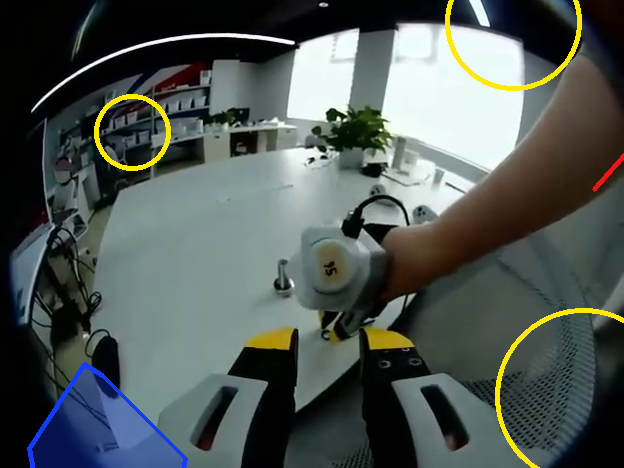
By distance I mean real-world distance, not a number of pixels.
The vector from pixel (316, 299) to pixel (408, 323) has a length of twenty-three centimetres.
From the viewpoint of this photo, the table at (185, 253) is forty centimetres away.
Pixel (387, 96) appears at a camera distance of two hundred twenty-six centimetres.
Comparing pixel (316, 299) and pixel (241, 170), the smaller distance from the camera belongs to pixel (316, 299).
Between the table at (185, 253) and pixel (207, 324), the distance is twenty-one centimetres.
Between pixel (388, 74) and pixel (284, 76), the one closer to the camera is pixel (388, 74).
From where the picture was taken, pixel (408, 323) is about thirty-two centimetres away.
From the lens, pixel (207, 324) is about twenty-eight centimetres away.
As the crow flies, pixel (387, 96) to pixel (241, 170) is two hundred forty-five centimetres.
